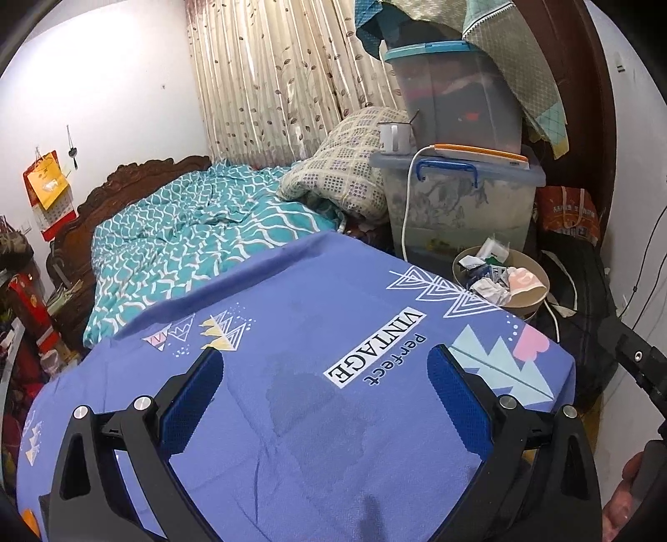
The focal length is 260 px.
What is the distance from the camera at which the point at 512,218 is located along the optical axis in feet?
1.577

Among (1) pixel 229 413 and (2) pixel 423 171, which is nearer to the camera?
(1) pixel 229 413

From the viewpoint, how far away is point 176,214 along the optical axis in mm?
1541

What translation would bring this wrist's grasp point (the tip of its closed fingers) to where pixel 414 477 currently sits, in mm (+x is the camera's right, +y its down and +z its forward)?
(82, 152, 49)

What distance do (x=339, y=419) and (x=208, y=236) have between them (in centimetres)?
94.5

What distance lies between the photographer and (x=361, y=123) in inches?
33.45

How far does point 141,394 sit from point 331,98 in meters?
1.545

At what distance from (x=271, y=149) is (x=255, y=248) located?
1333 millimetres

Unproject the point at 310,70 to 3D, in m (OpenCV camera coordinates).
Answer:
(-0.102, -1.236, 1.132)

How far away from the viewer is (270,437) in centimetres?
24.6

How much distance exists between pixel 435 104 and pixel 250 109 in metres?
1.612

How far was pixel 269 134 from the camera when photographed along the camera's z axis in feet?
5.248

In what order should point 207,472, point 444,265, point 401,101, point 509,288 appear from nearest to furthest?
point 207,472 < point 509,288 < point 444,265 < point 401,101

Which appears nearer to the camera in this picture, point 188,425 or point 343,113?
point 188,425

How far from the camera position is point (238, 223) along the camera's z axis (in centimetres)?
105.4

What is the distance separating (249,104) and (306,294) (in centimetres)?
179.2

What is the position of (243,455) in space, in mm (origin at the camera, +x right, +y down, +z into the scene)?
(-95, 196, 227)

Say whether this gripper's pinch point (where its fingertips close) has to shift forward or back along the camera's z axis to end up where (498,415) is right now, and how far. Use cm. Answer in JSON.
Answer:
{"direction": "back", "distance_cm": 7.0}

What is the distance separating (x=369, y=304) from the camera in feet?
1.373

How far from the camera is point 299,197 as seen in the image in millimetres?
912

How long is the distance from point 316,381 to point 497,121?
660 mm

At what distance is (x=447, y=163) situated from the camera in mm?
475

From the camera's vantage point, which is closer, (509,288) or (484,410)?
(484,410)

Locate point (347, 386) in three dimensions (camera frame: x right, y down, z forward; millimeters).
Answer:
(24, 128, 291)

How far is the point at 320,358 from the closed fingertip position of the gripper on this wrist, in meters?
0.219

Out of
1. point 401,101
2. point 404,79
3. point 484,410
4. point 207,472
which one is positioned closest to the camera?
point 484,410

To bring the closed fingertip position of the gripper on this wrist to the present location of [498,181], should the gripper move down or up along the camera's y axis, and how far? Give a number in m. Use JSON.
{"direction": "up", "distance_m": 0.255}
